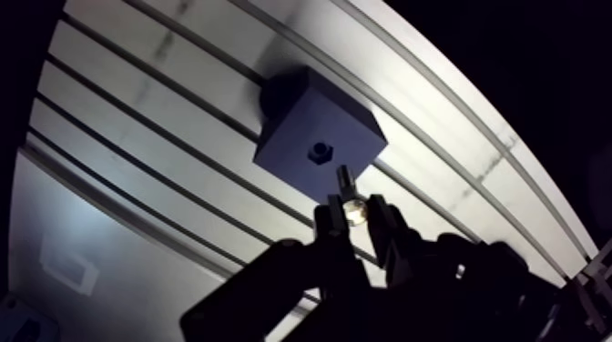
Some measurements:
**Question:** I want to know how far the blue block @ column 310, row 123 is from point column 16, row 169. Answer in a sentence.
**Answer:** The actual distance between the blue block @ column 310, row 123 and point column 16, row 169 is close to 0.380 metres.

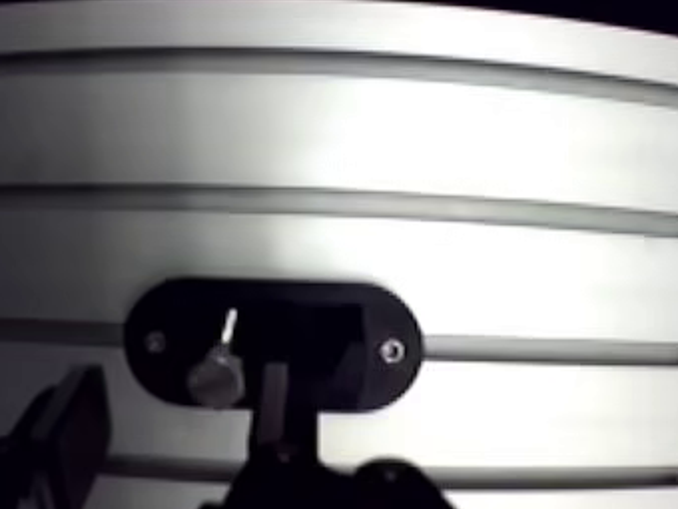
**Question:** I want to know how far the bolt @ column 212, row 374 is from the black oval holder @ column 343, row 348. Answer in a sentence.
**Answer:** The actual distance between the bolt @ column 212, row 374 and the black oval holder @ column 343, row 348 is close to 0.051 metres.

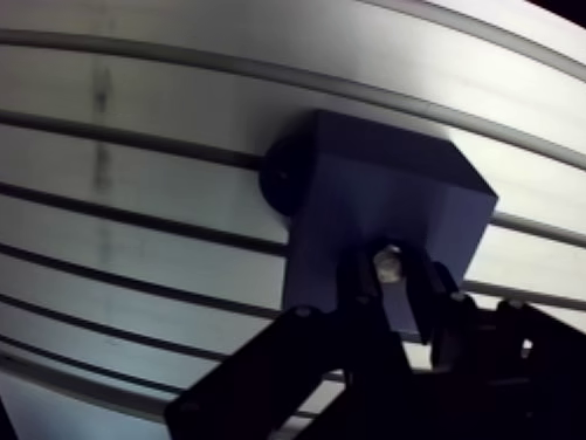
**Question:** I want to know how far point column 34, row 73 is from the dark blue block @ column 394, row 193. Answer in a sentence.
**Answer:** The actual distance between point column 34, row 73 and the dark blue block @ column 394, row 193 is close to 0.207 metres.

